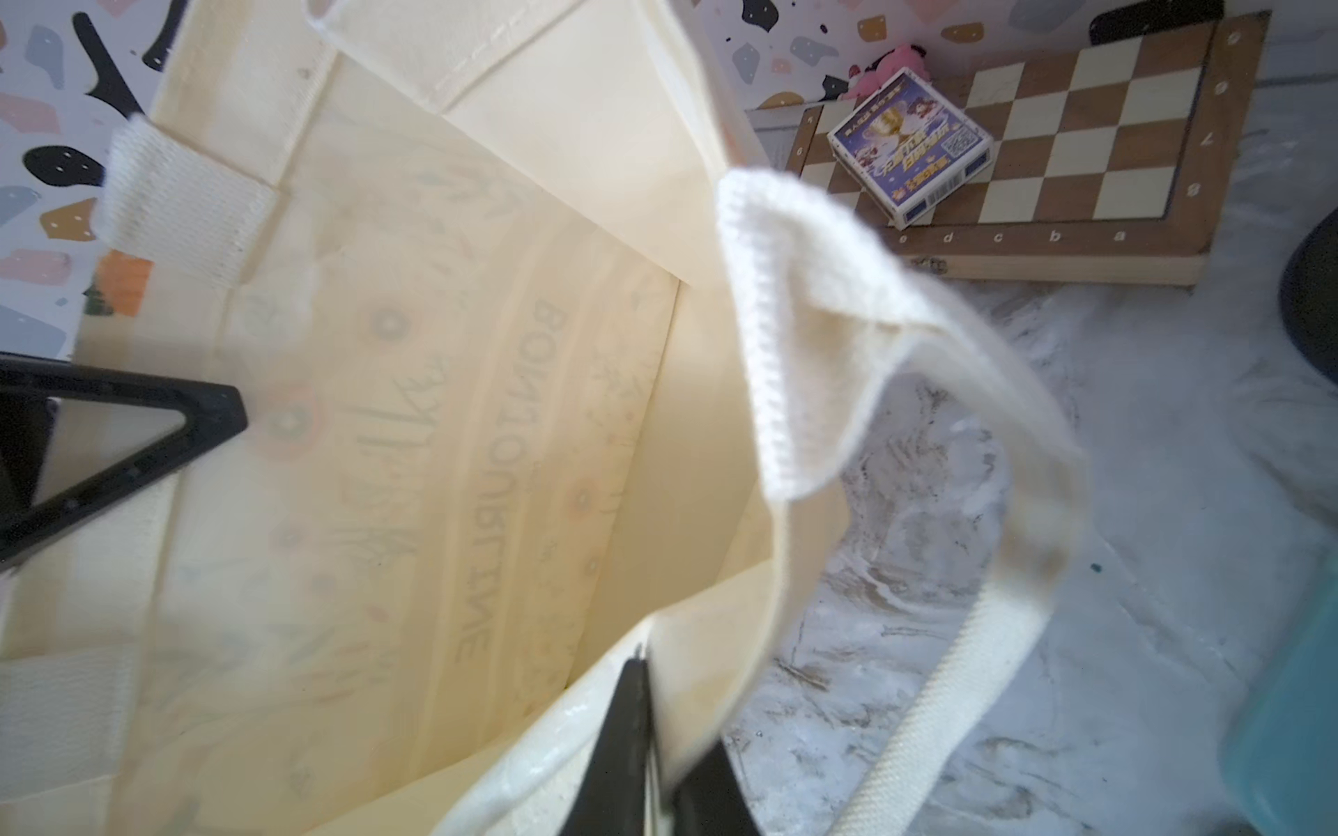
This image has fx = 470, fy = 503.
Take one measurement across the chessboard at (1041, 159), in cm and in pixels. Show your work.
Actual size: about 13.3 cm
Opposite edges: (1021, 62), (1067, 280)
Apparent size = sqrt((1067 - 1021)^2 + (280 - 62)^2) = 223 px
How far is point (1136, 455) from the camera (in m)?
0.231
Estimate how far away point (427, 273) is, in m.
0.199
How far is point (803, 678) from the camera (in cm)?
29.4
